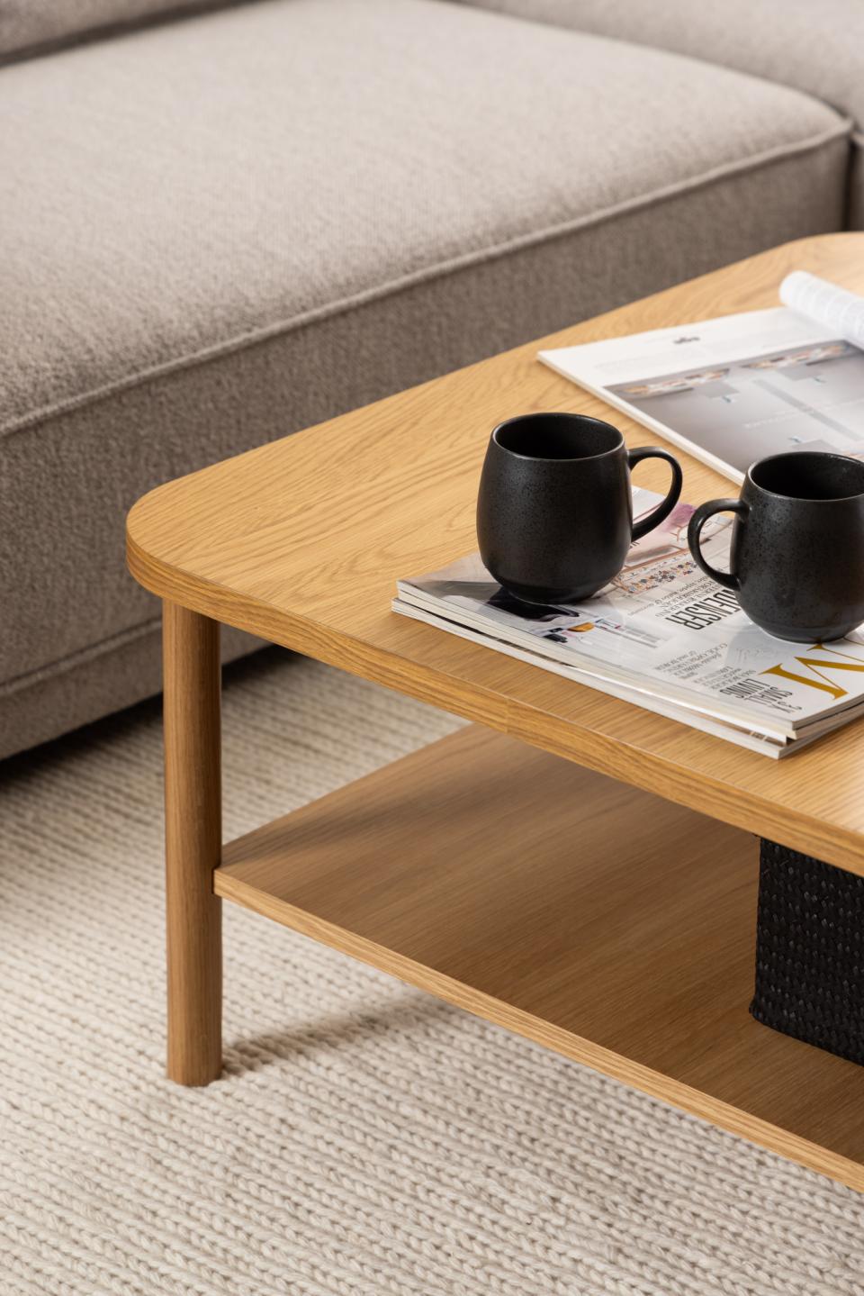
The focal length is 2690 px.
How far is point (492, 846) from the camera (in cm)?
189.3
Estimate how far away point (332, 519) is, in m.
1.771
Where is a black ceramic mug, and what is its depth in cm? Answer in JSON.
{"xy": [560, 504], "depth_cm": 157.9}
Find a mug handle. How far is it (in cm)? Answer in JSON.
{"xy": [697, 537], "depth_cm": 157.8}
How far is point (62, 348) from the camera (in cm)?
216.2
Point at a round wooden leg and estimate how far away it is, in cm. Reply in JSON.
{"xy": [193, 844], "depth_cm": 182.9}
